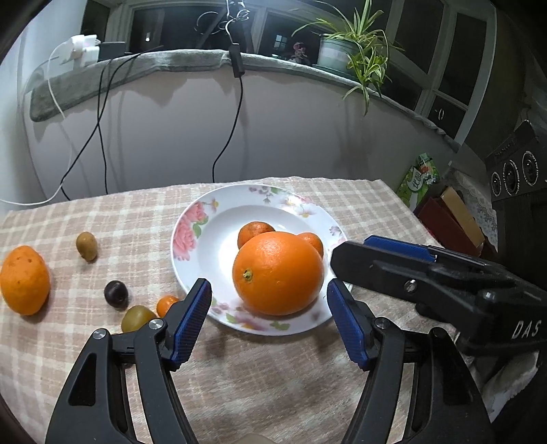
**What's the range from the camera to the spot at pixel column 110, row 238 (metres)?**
Estimated at 0.191m.

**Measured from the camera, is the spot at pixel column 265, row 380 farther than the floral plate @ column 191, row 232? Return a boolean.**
false

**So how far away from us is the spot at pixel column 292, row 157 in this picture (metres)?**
0.499m.

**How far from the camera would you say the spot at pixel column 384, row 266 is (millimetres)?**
The spot at pixel column 384, row 266 sits about 75mm away.

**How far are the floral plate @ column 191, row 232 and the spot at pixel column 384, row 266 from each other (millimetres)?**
About 172mm.

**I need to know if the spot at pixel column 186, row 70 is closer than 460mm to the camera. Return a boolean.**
true

